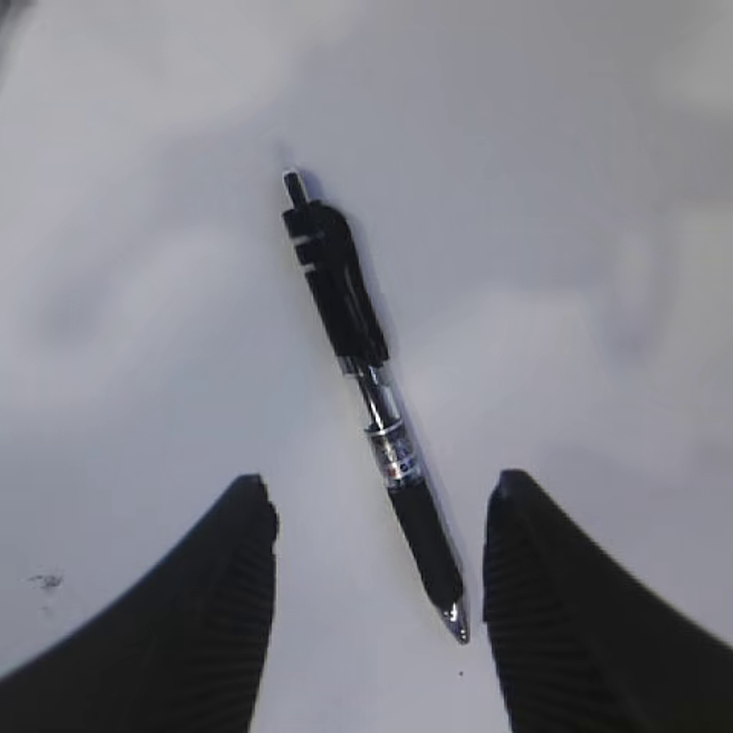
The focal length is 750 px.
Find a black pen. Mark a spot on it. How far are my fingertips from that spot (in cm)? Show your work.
Where the fingertips would meet: at (376, 494), depth ≈ 12.1 cm
Black pen: at (316, 228), depth ≈ 20.4 cm
Forward = object depth − fingertip depth = 20.4 − 12.1 = 8.3 cm
Right of the fingertips ≈ -1.7 cm
Down from the fingertips ≈ -5.5 cm
Distance = √(forward² + right² + down²) = √(8.3² + (-1.7)² + (-5.5)²) = 10.1 cm
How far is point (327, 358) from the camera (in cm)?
21.8
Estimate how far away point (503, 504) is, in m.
0.105
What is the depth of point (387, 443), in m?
0.213
